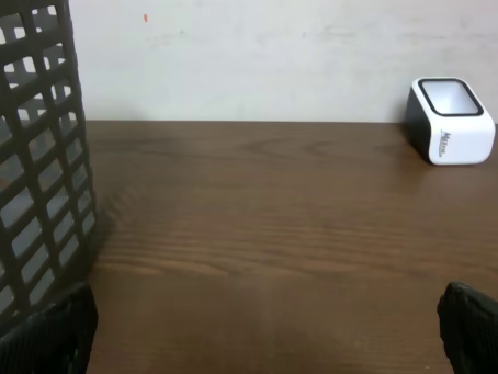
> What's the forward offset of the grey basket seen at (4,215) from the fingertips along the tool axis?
9.5 centimeters
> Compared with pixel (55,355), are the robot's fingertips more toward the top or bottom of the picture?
top
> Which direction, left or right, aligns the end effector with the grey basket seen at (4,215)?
left
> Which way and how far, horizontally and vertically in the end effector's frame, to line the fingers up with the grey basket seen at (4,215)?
14.3 centimeters left, then 3.3 centimeters down
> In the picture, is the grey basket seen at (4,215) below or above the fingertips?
above
